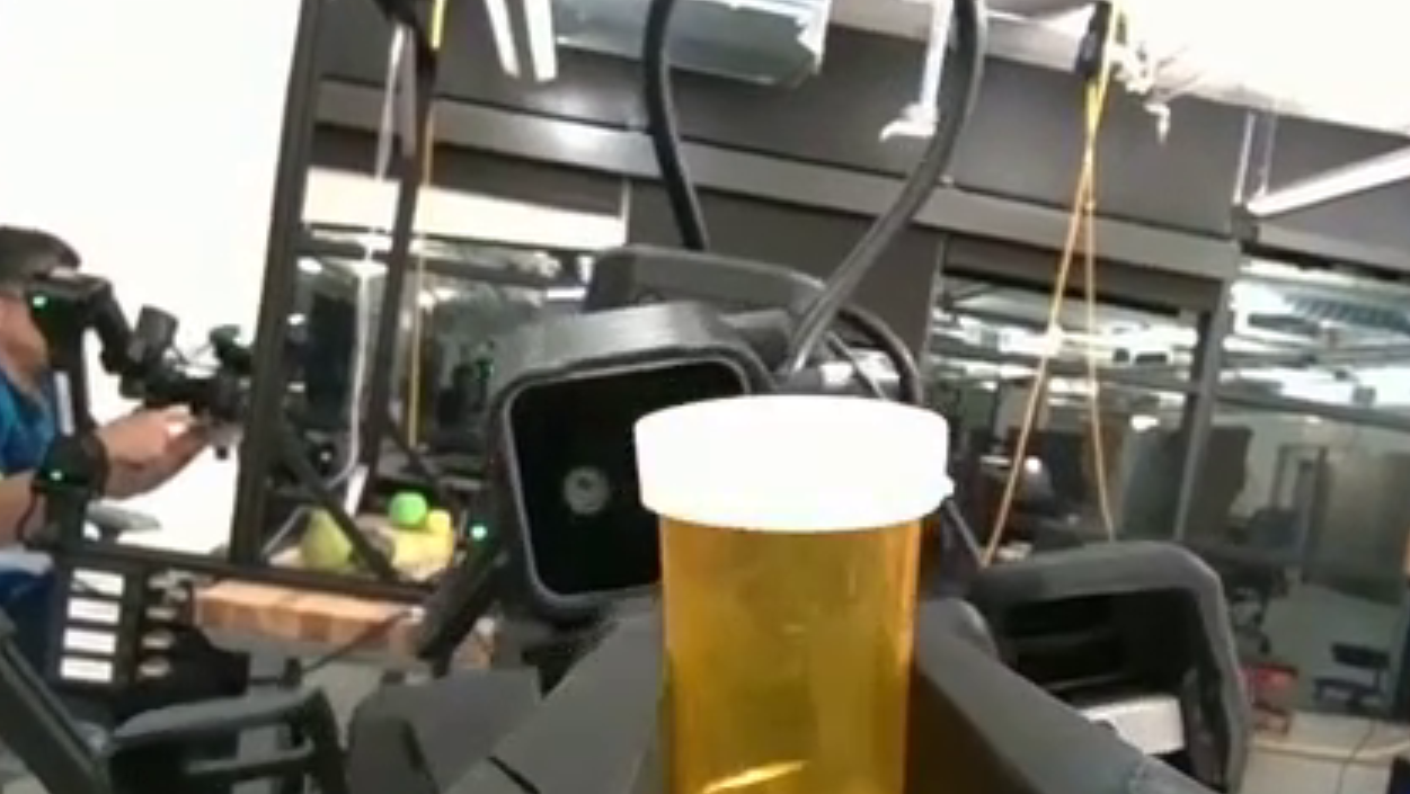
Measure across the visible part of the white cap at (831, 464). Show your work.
Actual size ≈ 2.5 cm
Edges: (640, 464), (945, 464)
Size in pixels = 945 - 640 = 305 px
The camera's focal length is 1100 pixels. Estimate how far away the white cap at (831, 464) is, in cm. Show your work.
Distance = focal length × actual size / size in pixels = 1100 × 2.5 / 305 = 9.0 cm
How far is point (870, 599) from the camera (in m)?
0.087
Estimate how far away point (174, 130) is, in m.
3.353
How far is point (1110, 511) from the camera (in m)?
4.529
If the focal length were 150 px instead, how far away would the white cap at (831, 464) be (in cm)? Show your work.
Distance = focal length × actual size / size in pixels = 150 × 2.5 / 305 = 1.2 cm
